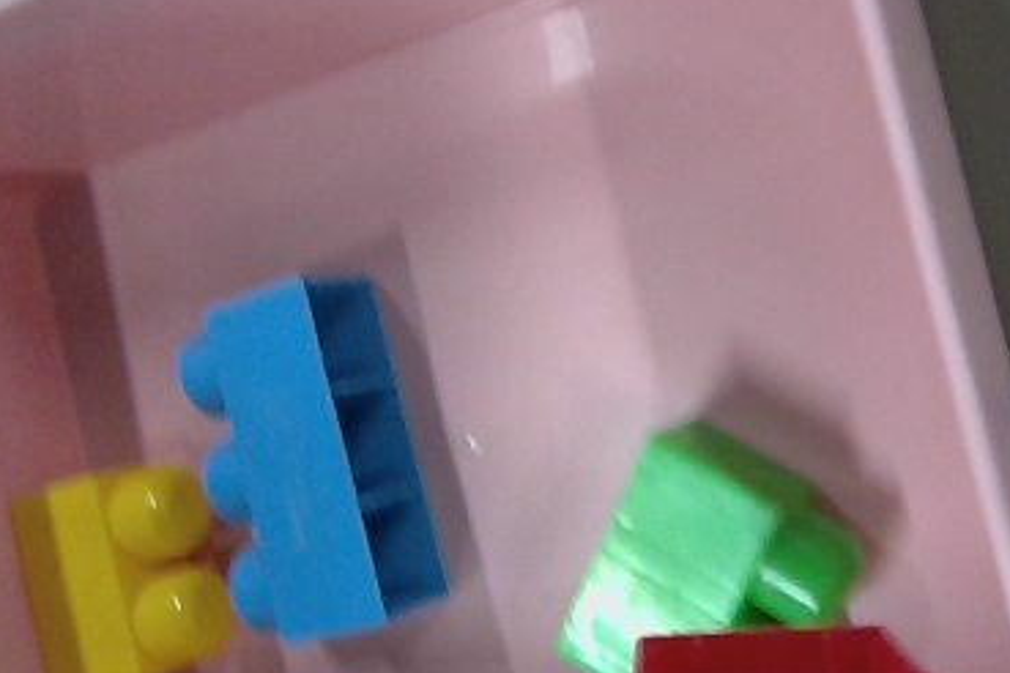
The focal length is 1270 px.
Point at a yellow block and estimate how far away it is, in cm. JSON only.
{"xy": [130, 608], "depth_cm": 38.3}
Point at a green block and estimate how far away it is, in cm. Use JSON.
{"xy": [718, 540], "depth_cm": 30.5}
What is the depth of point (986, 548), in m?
0.313
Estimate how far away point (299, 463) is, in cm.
35.0
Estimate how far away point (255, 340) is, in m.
0.353
